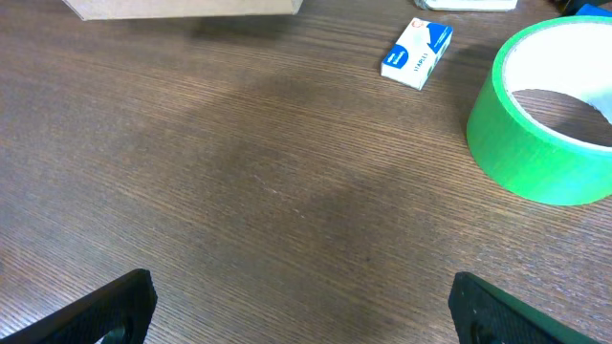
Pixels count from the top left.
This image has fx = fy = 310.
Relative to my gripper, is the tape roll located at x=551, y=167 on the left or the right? From what I can see, right.
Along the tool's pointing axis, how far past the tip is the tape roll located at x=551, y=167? Estimated 6.5 centimetres.
